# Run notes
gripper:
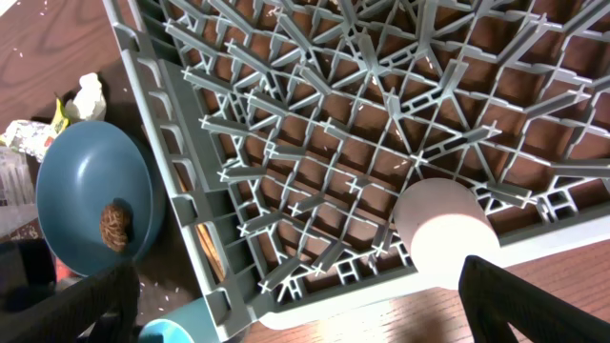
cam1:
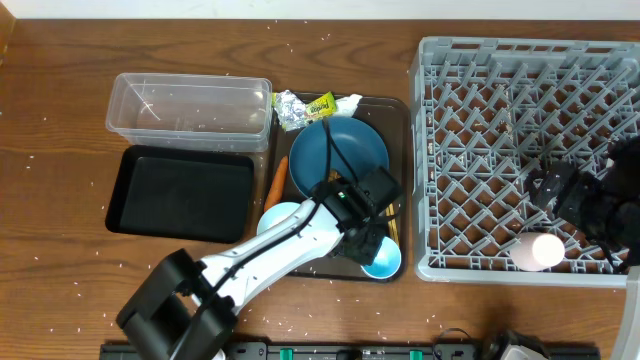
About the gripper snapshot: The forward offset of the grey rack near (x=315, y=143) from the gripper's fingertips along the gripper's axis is 25.1 cm.
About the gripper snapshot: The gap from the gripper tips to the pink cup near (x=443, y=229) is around 15.1 cm.
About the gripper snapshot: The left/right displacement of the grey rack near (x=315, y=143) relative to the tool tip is 1.3 cm to the right.
